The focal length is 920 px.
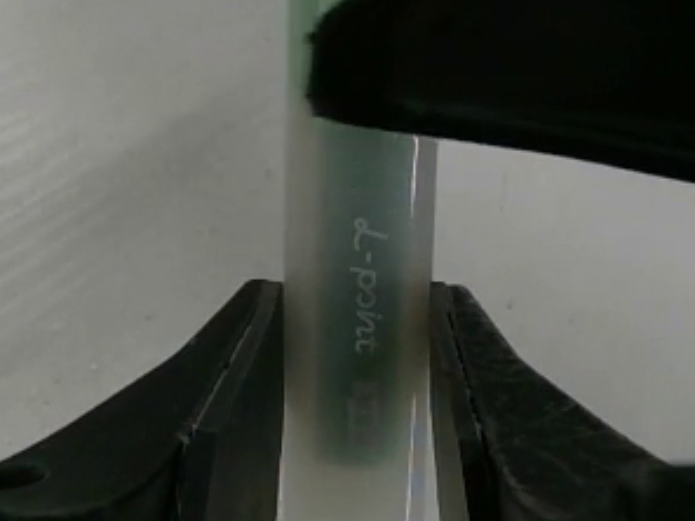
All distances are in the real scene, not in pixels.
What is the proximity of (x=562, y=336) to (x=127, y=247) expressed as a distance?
0.544 ft

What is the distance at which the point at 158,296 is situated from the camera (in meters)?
0.233

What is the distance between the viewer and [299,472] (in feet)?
0.481

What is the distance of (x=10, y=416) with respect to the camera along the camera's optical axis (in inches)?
8.26

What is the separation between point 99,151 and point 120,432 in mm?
151

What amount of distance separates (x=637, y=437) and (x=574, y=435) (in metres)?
0.285

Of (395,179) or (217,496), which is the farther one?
(395,179)

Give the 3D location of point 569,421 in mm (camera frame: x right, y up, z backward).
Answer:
(21, -15, -88)

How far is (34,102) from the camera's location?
0.217 metres

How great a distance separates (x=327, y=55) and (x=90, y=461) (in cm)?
5.1

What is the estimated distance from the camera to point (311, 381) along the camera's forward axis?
0.144 metres

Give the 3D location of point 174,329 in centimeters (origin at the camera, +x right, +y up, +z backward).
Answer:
(-4.3, -1.7, -23.6)

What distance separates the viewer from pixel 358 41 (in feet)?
0.336

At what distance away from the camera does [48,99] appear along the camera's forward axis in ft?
0.718

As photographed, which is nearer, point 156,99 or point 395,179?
point 395,179

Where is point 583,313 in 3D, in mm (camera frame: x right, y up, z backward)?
(87, -19, -335)

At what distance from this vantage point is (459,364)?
106 millimetres

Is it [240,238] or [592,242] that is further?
[592,242]

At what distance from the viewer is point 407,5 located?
10.1cm

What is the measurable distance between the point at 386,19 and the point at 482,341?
4.0cm

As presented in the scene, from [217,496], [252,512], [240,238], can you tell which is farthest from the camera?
[240,238]

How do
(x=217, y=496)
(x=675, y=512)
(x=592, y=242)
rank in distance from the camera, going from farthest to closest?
1. (x=592, y=242)
2. (x=217, y=496)
3. (x=675, y=512)

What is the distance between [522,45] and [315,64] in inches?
0.93
